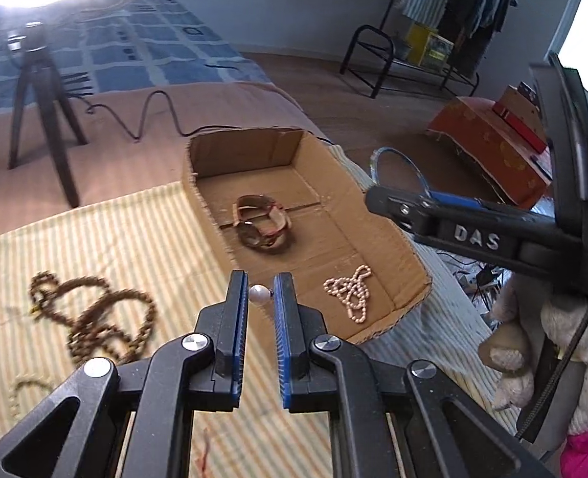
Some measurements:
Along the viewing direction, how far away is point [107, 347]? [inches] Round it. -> 8 in
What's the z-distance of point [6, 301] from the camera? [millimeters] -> 190 mm
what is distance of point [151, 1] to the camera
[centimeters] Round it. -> 95 cm
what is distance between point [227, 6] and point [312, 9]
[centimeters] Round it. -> 57 cm
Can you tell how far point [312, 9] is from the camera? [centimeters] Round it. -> 156 cm
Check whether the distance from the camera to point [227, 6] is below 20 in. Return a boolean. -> False
